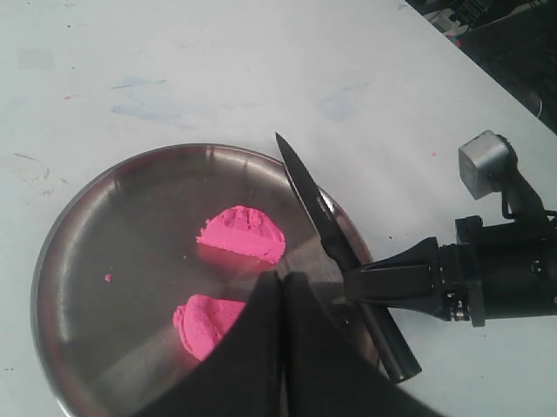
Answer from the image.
| point 453,148 depth (from camera) | 53.7 cm |
| camera range to the white table at 217,69 | 49.0 cm |
| distance camera to point 169,287 | 32.1 cm |
